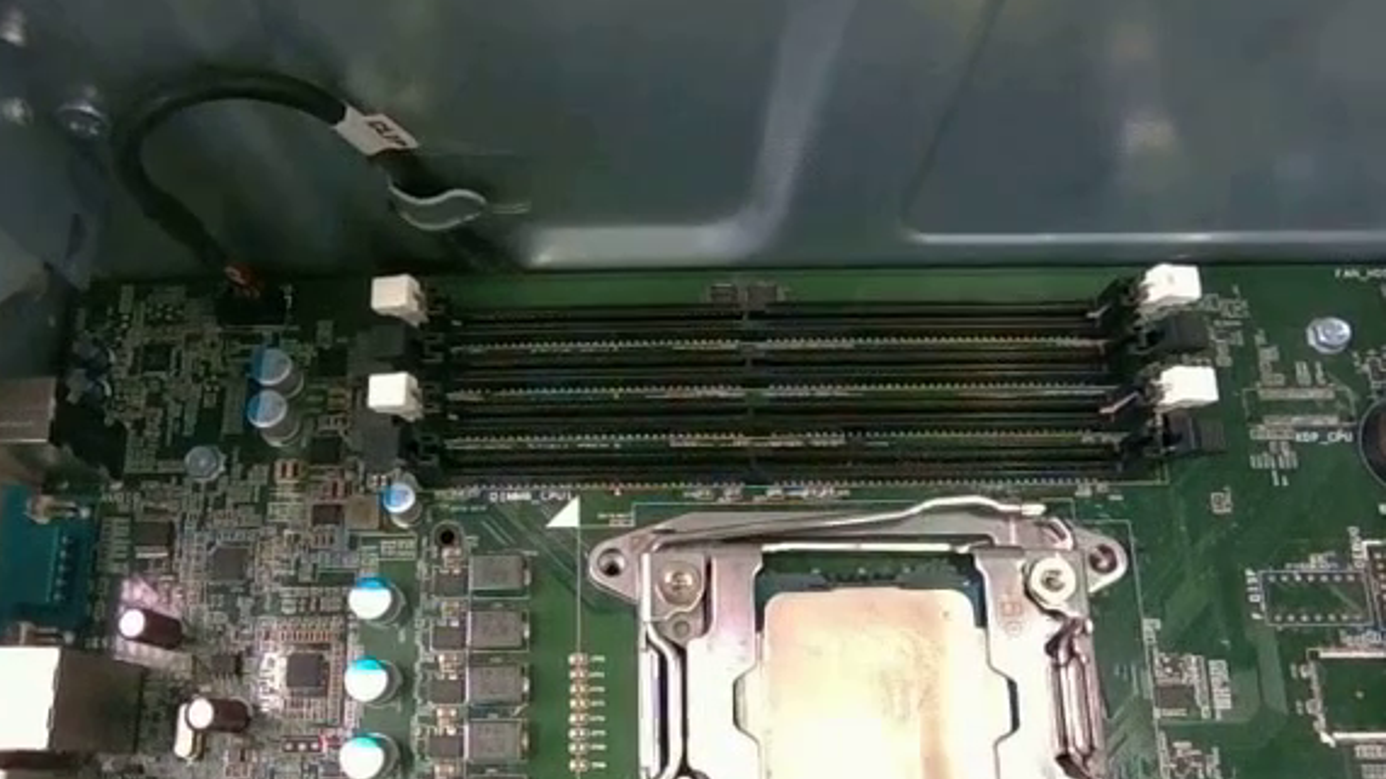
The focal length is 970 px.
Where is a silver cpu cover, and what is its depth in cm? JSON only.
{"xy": [838, 729], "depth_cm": 17.0}
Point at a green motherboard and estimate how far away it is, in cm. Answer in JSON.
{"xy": [1244, 627], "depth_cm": 18.1}
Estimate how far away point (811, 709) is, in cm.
17.1
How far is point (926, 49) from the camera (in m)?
0.143
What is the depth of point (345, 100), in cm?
15.5
